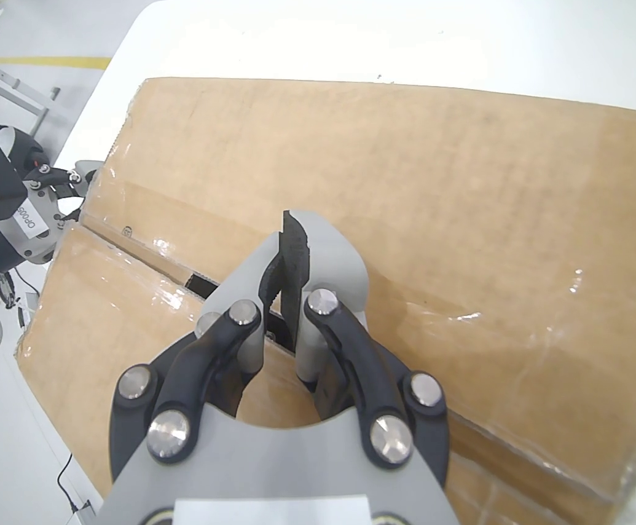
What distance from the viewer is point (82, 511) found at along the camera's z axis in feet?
3.41

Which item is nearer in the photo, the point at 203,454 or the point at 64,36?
the point at 203,454

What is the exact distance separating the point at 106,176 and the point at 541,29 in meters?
0.41

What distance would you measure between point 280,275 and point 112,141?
0.57m

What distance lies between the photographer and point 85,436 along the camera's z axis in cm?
15.1

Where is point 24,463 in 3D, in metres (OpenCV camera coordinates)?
(-1.356, 0.950, 1.219)

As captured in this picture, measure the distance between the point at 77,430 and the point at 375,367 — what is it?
0.18 m

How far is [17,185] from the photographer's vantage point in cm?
17.7

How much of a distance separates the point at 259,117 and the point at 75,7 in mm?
3669

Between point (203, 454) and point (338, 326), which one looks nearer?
point (203, 454)

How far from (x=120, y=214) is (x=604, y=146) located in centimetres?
25.1

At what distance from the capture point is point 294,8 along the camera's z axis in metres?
0.38

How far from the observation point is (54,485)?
3.719 ft

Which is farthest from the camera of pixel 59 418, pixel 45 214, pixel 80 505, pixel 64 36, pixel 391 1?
pixel 64 36

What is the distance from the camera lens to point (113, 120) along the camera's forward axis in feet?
1.62

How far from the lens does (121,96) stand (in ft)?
1.65

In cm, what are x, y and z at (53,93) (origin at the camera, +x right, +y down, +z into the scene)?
(-198.3, -125.3, 184.3)

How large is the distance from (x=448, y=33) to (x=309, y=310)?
1.181 feet

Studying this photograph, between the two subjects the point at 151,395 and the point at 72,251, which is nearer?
the point at 151,395

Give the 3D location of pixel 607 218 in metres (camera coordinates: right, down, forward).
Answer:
(0.097, -0.014, 0.100)

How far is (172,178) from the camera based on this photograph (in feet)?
0.57

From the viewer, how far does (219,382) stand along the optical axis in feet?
0.25

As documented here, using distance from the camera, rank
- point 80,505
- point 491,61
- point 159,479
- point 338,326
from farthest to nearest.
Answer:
point 80,505, point 491,61, point 338,326, point 159,479
